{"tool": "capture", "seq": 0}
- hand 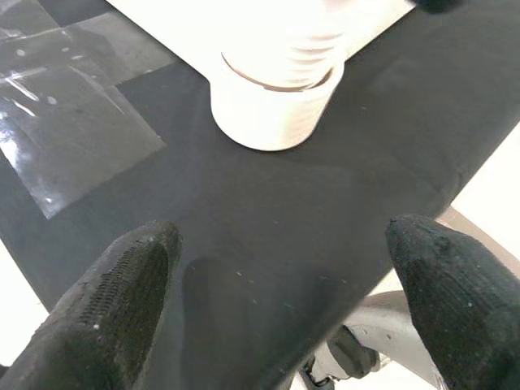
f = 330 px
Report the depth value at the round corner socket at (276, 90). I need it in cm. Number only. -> 14.1
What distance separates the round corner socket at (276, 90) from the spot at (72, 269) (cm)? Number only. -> 11.9
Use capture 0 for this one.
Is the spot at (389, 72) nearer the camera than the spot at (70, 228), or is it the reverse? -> spot at (70, 228)
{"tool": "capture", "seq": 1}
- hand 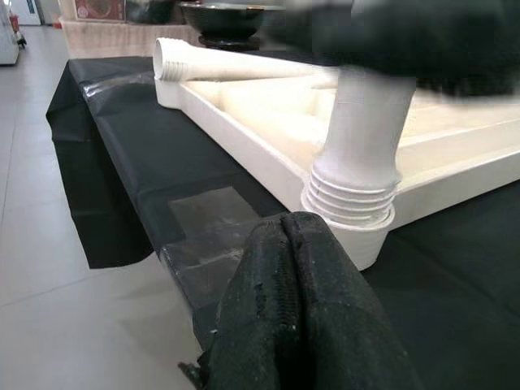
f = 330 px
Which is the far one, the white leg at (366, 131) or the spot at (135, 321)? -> spot at (135, 321)
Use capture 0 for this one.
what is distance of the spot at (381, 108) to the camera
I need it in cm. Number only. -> 21.7
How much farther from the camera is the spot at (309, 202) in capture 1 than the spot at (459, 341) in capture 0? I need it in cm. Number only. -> 12.5
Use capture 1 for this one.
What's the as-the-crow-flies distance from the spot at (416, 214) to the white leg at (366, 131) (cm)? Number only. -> 11.2
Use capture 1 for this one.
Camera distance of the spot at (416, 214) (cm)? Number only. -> 23.7
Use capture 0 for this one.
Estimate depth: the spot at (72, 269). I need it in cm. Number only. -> 14.4
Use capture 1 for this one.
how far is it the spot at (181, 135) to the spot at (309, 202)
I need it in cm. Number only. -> 20.8
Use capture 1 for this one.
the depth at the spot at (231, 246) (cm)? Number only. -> 21.2
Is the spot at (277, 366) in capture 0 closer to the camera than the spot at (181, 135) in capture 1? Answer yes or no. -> Yes.
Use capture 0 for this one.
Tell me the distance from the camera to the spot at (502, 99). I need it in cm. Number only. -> 23.4
